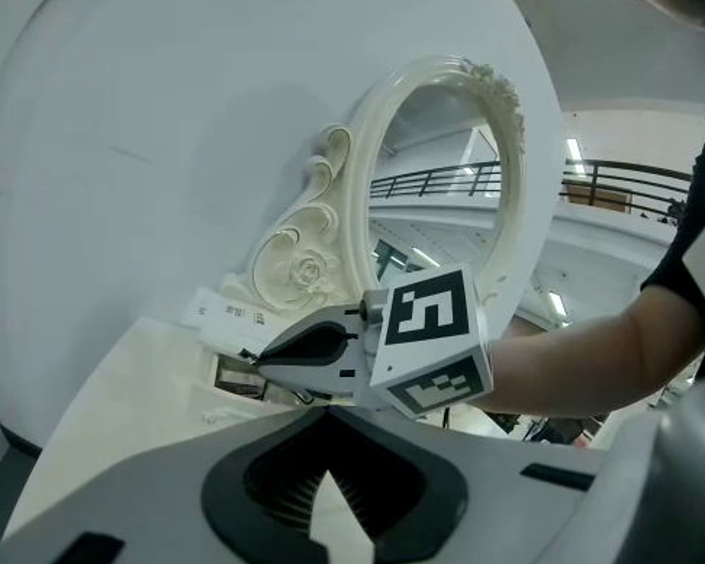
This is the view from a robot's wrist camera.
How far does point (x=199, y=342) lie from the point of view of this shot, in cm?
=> 20.2cm.
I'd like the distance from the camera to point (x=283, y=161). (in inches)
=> 12.7in.
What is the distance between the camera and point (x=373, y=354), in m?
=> 0.160m.
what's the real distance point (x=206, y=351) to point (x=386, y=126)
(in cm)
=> 44.1cm.
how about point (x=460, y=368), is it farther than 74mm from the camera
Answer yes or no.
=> Yes.
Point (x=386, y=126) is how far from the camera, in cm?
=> 34.8cm.
